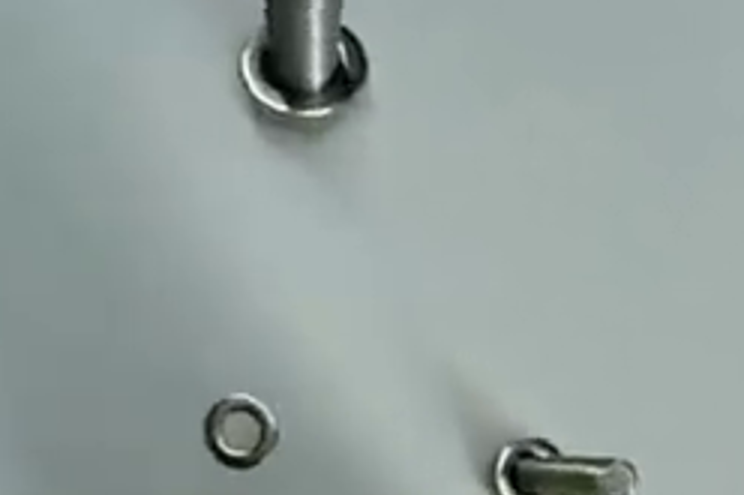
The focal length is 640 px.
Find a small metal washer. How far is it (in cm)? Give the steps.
Location: (241, 406)
Edge pixels: (213, 404), (266, 457)
Apparent size = √((266 - 213)² + (457 - 404)²) = 75 px
Physical size ≈ 2.0 cm
Distance from the camera = focal length × physical size / apparent size = 640 × 2.0 / 75 = 17.1 cm
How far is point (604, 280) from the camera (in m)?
0.18
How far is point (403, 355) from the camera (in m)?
0.17
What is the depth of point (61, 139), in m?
0.18
